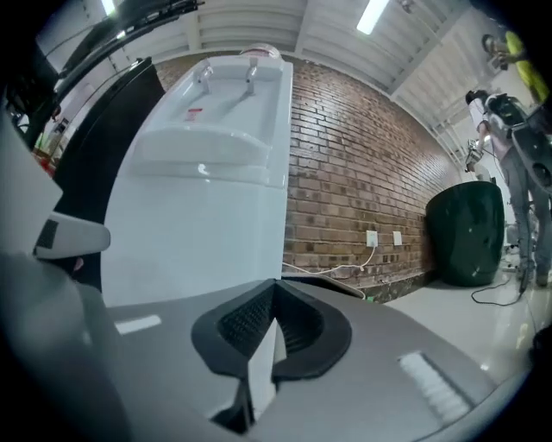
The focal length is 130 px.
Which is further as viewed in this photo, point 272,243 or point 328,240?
point 328,240

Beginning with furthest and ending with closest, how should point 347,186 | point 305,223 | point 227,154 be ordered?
point 347,186
point 305,223
point 227,154

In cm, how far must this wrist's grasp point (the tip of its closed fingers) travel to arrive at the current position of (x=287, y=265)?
45.0

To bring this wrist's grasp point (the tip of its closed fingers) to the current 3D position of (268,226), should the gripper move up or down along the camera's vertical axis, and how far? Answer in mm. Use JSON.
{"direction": "up", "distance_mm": 43}

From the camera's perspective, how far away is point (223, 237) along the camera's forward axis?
5.45 inches

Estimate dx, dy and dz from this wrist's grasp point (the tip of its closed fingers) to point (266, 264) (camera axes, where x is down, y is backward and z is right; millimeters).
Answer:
(0, -36, -4)

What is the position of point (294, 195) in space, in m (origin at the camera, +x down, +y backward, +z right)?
(-0.103, -0.591, 0.083)

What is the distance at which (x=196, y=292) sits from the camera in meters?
0.126

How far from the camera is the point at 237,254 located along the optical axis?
0.454 feet

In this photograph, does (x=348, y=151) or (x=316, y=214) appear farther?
(x=348, y=151)

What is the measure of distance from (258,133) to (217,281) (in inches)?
8.84

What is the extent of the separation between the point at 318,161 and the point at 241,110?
1.777 ft

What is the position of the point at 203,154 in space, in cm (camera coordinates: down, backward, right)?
(-7.6, -13.7, -8.7)

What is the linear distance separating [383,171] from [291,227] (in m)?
0.808

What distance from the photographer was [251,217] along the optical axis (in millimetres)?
147

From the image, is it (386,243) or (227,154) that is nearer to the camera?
(227,154)

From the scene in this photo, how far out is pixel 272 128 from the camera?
0.179 meters

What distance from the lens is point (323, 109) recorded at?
2.497ft

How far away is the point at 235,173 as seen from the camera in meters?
0.150

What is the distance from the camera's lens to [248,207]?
14.8cm

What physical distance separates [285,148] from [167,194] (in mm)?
169

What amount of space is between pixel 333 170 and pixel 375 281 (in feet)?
2.168

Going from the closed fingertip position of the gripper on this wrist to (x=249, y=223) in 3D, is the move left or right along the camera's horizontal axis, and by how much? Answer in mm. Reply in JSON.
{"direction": "left", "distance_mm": 23}

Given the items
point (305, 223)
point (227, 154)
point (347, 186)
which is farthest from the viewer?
point (347, 186)

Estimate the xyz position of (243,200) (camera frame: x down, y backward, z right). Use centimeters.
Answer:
(-2.0, -14.8, -3.8)

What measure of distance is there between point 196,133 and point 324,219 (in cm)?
58.1

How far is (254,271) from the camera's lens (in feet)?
0.456
